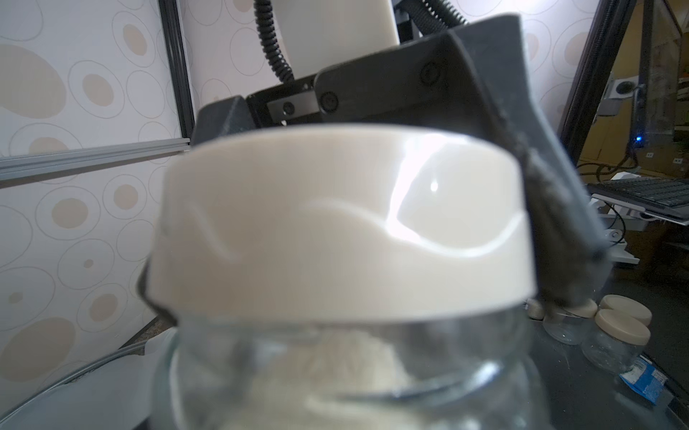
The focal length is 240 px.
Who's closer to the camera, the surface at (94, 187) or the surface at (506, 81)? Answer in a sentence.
Of the surface at (94, 187) and the surface at (506, 81), nearest the camera position is the surface at (506, 81).
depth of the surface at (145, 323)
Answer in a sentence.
Along the camera's viewing axis, the surface at (145, 323) is 67.3 cm out.
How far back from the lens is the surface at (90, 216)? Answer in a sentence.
The surface at (90, 216) has a depth from the camera of 53.1 cm.
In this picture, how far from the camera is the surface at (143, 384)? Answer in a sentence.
The z-distance from the camera to the surface at (143, 384) is 26.1 cm.
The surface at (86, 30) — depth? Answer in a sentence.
The camera is separated from the surface at (86, 30) by 49.4 cm.
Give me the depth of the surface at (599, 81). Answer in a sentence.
The distance between the camera and the surface at (599, 81) comes out to 50.9 cm.
